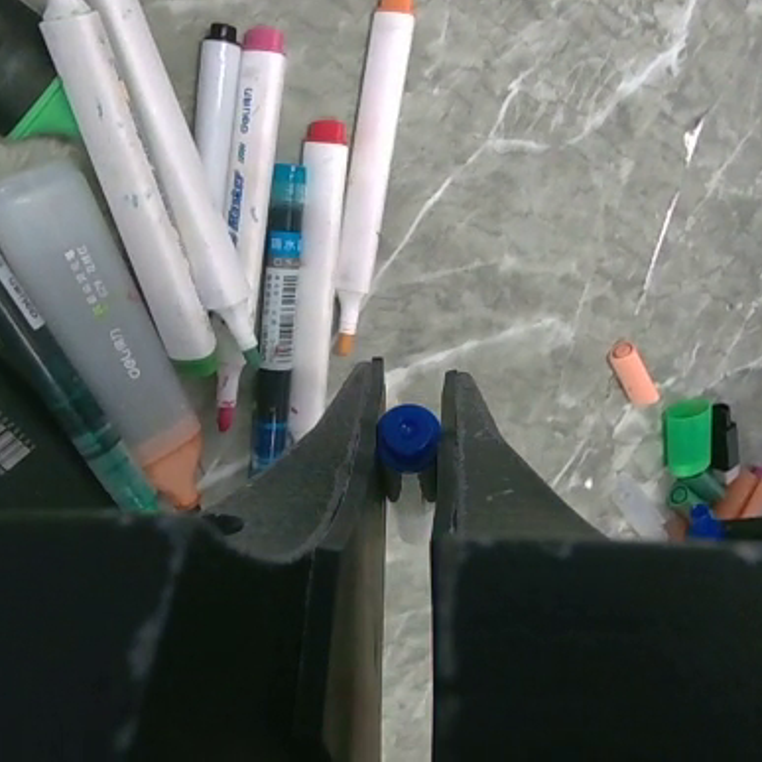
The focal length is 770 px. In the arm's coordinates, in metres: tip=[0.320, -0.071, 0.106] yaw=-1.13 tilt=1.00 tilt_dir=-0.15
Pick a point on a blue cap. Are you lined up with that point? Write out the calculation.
Blue cap: at (406, 428)
Where the gripper would land, going straight down: (250, 335)
Error right in the image ≈ -0.023 m (measured in the arm's xy plane; from this camera angle, the point appears right of the landing spot)
Error up in the image ≈ 0.001 m
Image right, in the arm's axes = (cos(yaw), sin(yaw)) = (cos(-1.13), sin(-1.13)) = (0.427, -0.904)
Image up, in the arm's axes = (-sin(yaw), cos(yaw)) = (0.904, 0.427)
Move = error right * image right + error up * image up = -0.023 * (0.427, -0.904) + 0.001 * (0.904, 0.427) = (-0.009, 0.021) m
Target = tip + move = (0.320, -0.071) + (-0.009, 0.021) = (0.311, -0.050) m
Distance to move = sqrt((-0.009)^2 + 0.021^2) = 0.023 m
Lined up (within 0.02 m)? 0.023 >= 0.02, so no
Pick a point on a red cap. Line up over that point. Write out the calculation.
Red cap: at (262, 38)
Where the gripper would land, going straight down: (250, 335)
Error right in the image ≈ 0.009 m
Error up in the image ≈ 0.080 m
Image right, in the arm's axes = (cos(yaw), sin(yaw)) = (cos(-1.13), sin(-1.13)) = (0.427, -0.904)
Image up, in the arm's axes = (-sin(yaw), cos(yaw)) = (0.904, 0.427)
Move = error right * image right + error up * image up = 0.009 * (0.427, -0.904) + 0.080 * (0.904, 0.427) = (0.076, 0.026) m
Target = tip + move = (0.320, -0.071) + (0.076, 0.026) = (0.396, -0.045) m
Distance to move = sqrt(0.076^2 + 0.026^2) = 0.080 m
Lined up before the move (within 0.02 m)? 0.080 >= 0.02, so no
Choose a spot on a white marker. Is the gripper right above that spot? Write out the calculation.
White marker: at (392, 18)
Where the gripper would land, going straight down: (250, 335)
Error right in the image ≈ 0.051 m
Error up in the image ≈ 0.091 m
Image right, in the arm's axes = (cos(yaw), sin(yaw)) = (cos(-1.13), sin(-1.13)) = (0.427, -0.904)
Image up, in the arm's axes = (-sin(yaw), cos(yaw)) = (0.904, 0.427)
Move = error right * image right + error up * image up = 0.051 * (0.427, -0.904) + 0.091 * (0.904, 0.427) = (0.104, -0.007) m
Target = tip + move = (0.320, -0.071) + (0.104, -0.007) = (0.424, -0.078) m
Distance to move = sqrt(0.104^2 + (-0.007)^2) = 0.104 m
Lined up (within 0.02 m)? 0.104 >= 0.02, so no
